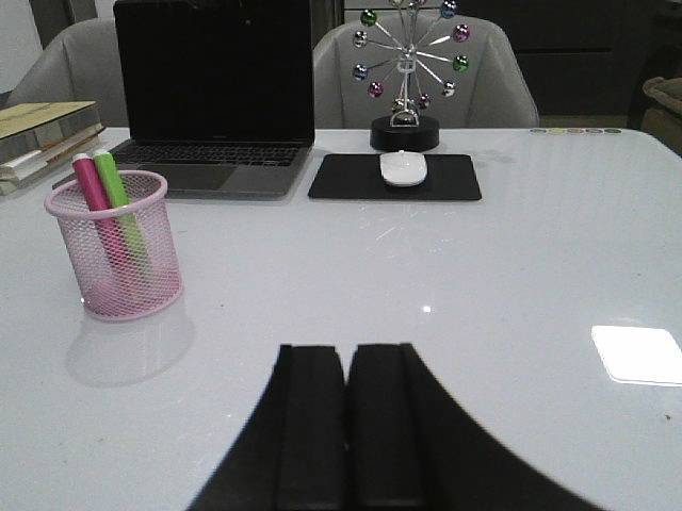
**Question:** Is the holder seen at (114,252) nearer the camera than the surface at (603,262), or is it the reverse? Answer in a sentence.
**Answer:** The closer one is the holder seen at (114,252).

**Question:** Depth check: which is nearer the camera, the surface at (287,210) or the magenta marker seen at (90,186)? Answer in a sentence.
**Answer:** That's the magenta marker seen at (90,186).

**Question:** quick q: the surface at (578,345) under 200 mm from the cam? (Y/N)
**Answer:** N

**Question:** Can you see whether the green marker seen at (114,184) or the surface at (310,193) is farther from the camera? Answer in a sentence.
**Answer:** The farther one is the surface at (310,193).

**Question:** Checking: how far is the surface at (269,287) from my camera right now? Tell me briefly.
**Answer:** Around 462 mm.

**Question:** What distance separates the surface at (384,459) from the camera? Answer in a sentence.
**Answer:** It's roughly 83 mm from the lens.

**Question:** How far is the surface at (337,68) from me, looking through this camera? Answer in a sentence.
**Answer:** That's 1021 mm.

**Question:** Quick check: how far is the green marker seen at (114,184) from the holder seen at (114,252)? Tell me briefly.
**Answer:** approx 64 mm

